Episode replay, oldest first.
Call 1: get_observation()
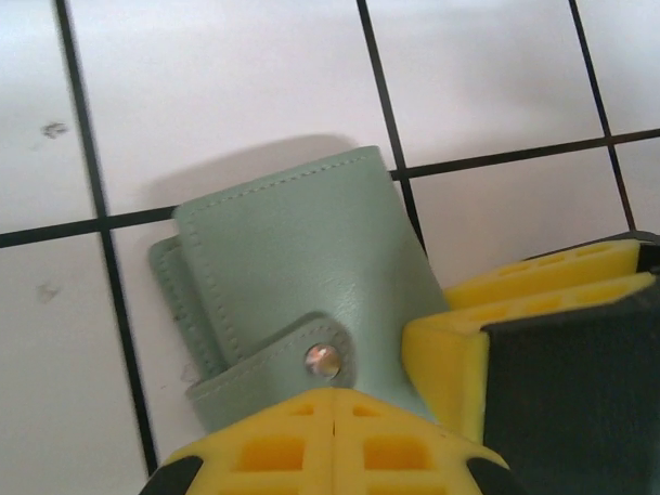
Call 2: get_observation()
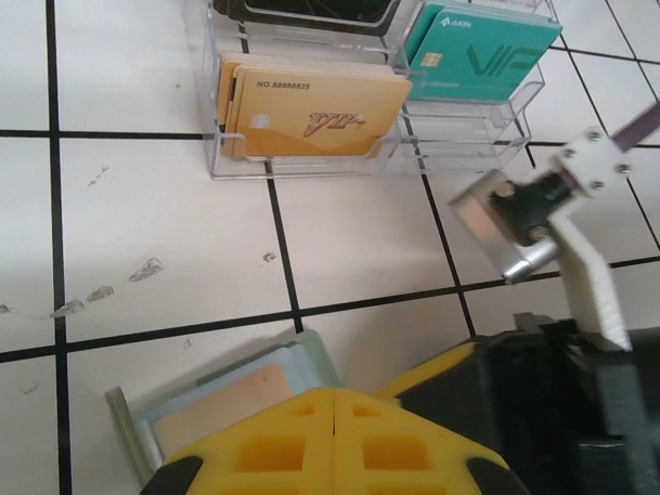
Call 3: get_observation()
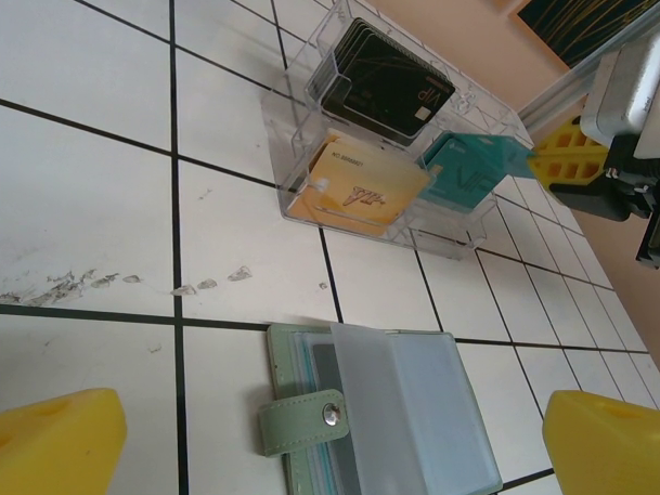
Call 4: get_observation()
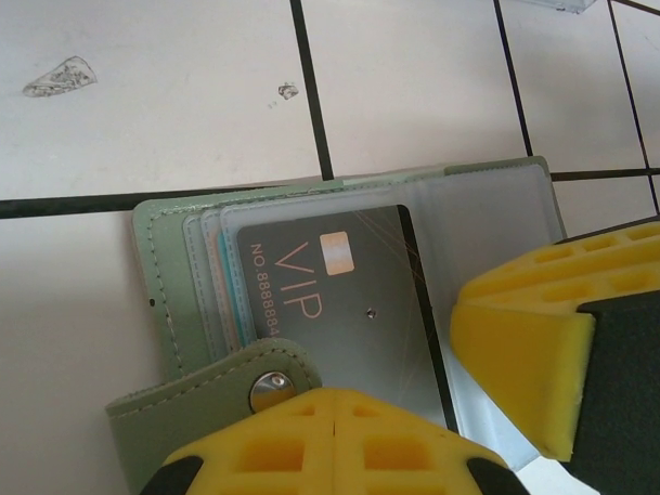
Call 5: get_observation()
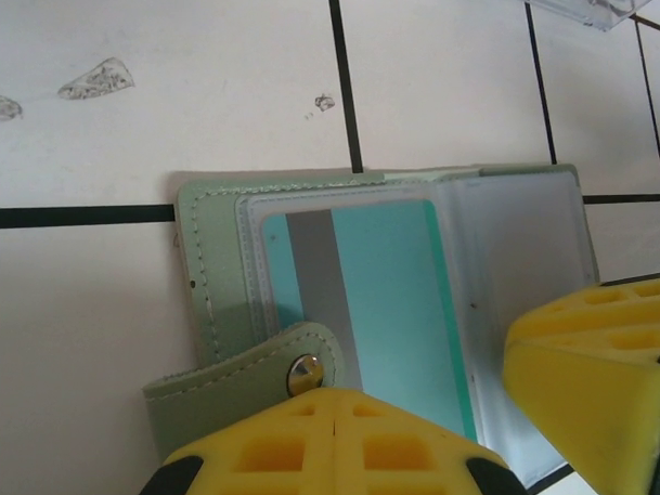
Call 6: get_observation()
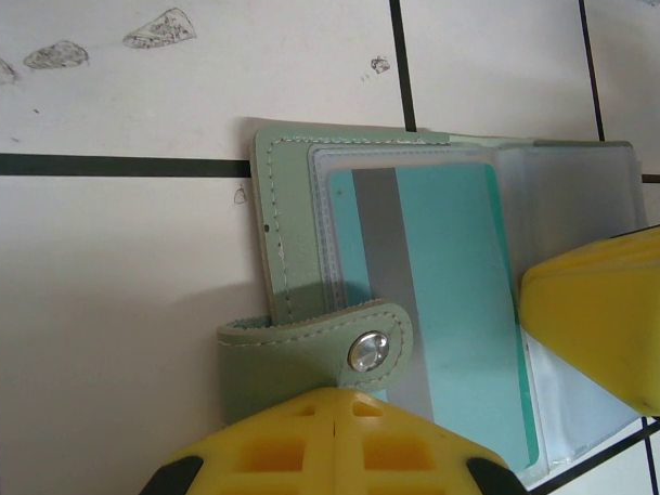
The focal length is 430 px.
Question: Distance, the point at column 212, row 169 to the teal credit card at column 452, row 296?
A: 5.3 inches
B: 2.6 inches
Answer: B

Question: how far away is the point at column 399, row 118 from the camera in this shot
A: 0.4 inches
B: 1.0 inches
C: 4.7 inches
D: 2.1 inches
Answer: C

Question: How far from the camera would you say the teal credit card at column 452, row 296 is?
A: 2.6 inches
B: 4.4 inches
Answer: B

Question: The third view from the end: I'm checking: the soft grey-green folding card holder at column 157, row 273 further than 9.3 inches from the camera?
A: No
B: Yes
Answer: A

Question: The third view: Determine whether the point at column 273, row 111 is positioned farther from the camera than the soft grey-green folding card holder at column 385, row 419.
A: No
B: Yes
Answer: B

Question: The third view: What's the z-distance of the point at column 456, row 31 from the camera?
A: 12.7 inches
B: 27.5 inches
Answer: B

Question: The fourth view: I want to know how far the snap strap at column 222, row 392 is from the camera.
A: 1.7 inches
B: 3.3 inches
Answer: B

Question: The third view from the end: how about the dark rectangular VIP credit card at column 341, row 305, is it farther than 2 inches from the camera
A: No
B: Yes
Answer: B

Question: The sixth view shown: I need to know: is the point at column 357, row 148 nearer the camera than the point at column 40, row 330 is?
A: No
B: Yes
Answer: A

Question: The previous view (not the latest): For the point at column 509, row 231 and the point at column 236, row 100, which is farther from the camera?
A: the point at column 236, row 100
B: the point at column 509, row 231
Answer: B

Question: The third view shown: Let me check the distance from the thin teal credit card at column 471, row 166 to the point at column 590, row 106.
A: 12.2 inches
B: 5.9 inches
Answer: B

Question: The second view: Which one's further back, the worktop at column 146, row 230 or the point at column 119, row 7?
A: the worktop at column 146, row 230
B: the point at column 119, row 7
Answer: B

